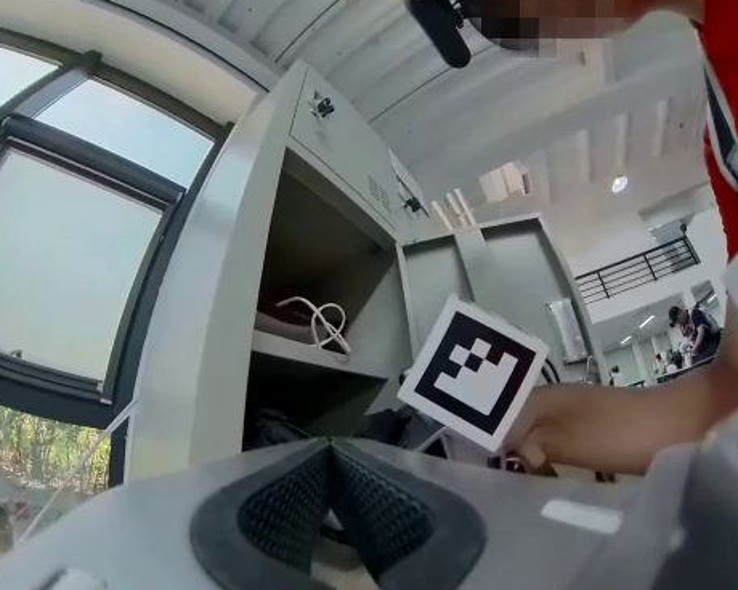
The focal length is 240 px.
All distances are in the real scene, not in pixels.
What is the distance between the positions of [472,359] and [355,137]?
1.693ft

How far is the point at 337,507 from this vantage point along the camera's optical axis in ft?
0.278

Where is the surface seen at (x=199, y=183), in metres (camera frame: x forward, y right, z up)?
(0.816, -0.670, 0.479)

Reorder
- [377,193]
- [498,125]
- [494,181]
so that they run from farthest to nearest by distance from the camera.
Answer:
[494,181], [498,125], [377,193]

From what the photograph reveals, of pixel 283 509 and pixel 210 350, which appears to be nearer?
pixel 283 509

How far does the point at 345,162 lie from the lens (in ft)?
1.234

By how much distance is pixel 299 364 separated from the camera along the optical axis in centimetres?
24.9

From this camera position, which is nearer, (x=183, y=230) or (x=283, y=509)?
(x=283, y=509)

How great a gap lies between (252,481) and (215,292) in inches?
4.12

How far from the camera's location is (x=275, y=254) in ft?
1.405

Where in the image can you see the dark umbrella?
(271, 425)

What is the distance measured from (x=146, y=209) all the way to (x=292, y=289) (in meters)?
0.726

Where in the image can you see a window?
(32, 268)

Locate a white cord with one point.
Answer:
[320, 319]

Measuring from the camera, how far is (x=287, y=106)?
0.978 feet

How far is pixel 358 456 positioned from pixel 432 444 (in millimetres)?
62

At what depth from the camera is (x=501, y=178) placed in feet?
12.675

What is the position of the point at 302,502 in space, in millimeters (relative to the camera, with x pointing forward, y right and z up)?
(71, -24, -80)

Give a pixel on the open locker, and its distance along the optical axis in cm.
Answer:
[223,268], 13.4 cm

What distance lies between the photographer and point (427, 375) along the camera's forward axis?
130 millimetres

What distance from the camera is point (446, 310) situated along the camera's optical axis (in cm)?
13.8
